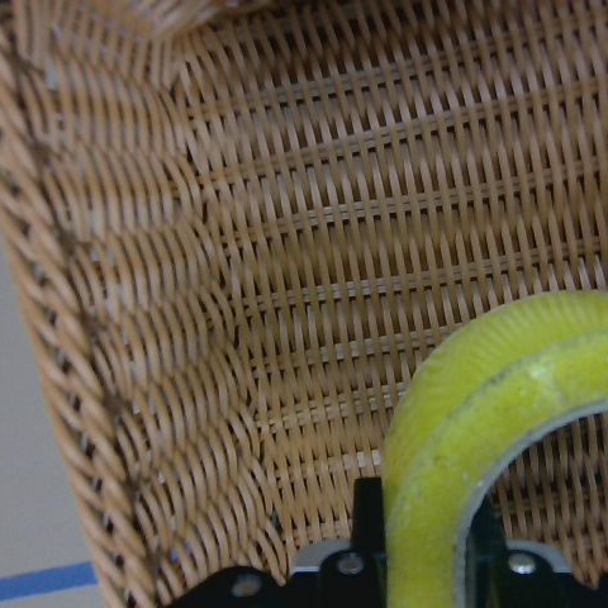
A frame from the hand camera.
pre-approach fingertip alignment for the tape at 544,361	25 mm to the right and 49 mm up
